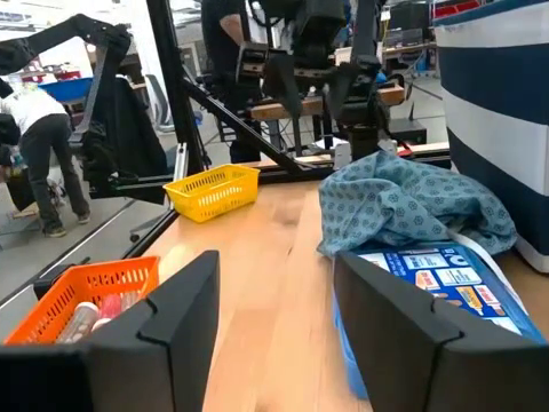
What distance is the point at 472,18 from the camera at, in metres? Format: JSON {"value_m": 0.420}
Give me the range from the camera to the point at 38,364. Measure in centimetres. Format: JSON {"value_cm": 3.3}
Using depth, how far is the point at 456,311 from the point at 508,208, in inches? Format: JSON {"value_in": 16.8}
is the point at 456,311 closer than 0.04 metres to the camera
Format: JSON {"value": false}
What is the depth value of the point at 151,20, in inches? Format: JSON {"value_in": 27.1}
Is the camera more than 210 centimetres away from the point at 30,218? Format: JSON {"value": true}
